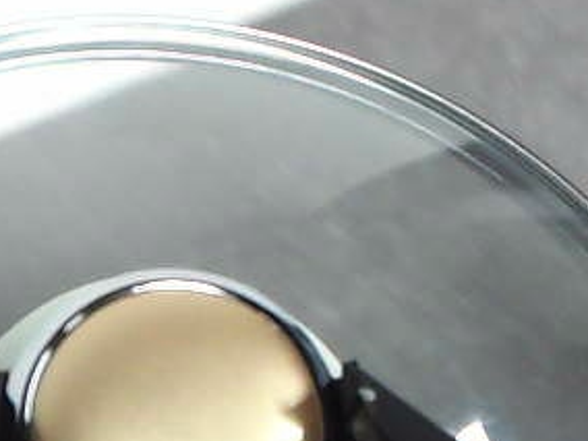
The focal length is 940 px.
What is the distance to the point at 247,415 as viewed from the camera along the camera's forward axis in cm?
11.4

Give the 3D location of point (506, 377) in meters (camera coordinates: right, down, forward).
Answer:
(0.137, 0.103, 0.643)

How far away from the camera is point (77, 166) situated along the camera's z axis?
0.78 meters

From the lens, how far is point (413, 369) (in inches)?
25.44

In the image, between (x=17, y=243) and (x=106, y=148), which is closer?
(x=17, y=243)

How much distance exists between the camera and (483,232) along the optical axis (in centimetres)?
73.8

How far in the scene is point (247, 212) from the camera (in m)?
0.75

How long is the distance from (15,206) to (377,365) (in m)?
0.32

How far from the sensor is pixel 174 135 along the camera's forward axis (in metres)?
0.81

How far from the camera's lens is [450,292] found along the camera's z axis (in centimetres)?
69.4

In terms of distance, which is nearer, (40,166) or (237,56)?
(237,56)

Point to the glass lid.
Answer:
(114,164)

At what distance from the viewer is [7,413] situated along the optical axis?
115 mm

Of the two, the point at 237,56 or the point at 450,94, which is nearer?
the point at 237,56

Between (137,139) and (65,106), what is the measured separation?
8.6 centimetres

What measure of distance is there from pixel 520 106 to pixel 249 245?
286 mm

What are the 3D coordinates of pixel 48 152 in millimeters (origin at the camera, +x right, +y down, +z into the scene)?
(-212, -59, 794)

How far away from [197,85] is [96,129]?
106 mm
